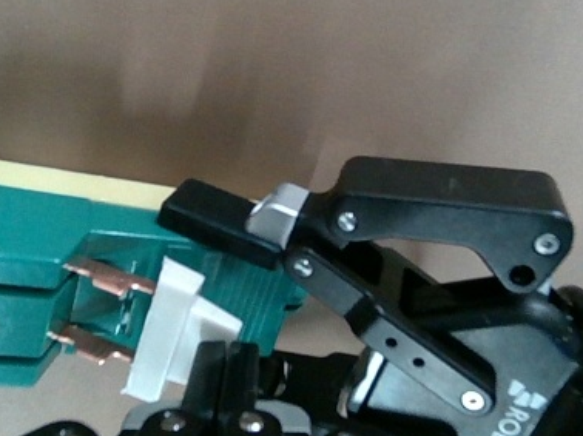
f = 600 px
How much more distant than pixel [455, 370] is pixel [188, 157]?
1.1 in.

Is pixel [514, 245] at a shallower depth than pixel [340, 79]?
Yes.

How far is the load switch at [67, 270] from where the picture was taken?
5.5 in.

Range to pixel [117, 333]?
6.3 in.

